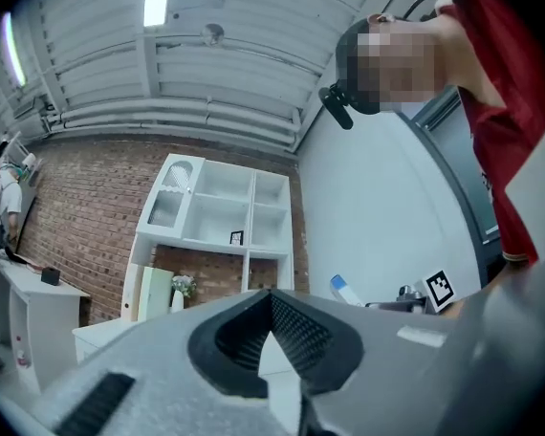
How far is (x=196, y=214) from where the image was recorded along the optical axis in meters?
1.049

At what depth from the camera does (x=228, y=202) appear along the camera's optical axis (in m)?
1.024

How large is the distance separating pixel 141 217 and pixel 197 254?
1.626 ft

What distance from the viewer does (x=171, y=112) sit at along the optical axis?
1.206m

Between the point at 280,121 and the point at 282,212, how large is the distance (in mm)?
1008

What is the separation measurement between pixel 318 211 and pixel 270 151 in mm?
1070

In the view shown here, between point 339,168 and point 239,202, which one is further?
point 339,168

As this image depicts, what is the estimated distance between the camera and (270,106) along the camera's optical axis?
1.560 m

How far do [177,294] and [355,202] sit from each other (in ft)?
4.528

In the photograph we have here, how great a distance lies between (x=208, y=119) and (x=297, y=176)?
124.4cm

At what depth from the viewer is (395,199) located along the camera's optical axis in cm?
68.2

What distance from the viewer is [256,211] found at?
114.7cm

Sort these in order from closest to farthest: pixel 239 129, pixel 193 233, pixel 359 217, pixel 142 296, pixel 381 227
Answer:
pixel 142 296
pixel 381 227
pixel 359 217
pixel 193 233
pixel 239 129

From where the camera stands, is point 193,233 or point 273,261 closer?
point 193,233

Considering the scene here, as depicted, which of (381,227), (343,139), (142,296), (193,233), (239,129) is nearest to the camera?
(142,296)

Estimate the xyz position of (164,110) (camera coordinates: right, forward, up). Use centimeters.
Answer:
(-123.6, 119.6, 127.2)

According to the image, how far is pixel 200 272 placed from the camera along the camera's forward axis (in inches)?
39.05

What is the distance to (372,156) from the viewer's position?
85.5 centimetres

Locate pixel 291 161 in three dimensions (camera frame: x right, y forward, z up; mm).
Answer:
(258, 1887, 777)

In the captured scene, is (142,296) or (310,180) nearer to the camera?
(142,296)

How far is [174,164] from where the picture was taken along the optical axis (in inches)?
36.94

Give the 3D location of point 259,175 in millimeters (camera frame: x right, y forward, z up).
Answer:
(-110, 1215, 370)

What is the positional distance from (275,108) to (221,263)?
1.887 meters
